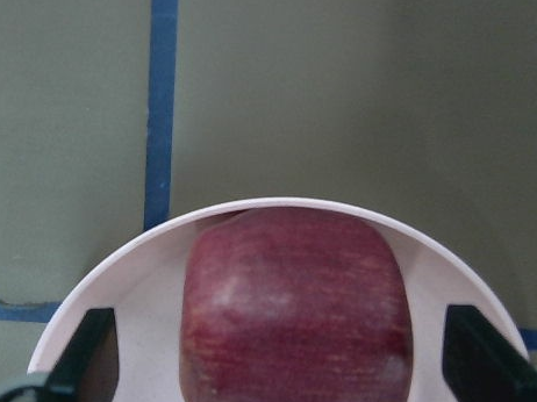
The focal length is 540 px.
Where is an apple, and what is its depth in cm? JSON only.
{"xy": [295, 360], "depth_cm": 14.2}
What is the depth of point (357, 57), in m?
0.203
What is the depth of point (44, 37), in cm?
20.1
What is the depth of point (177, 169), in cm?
21.1
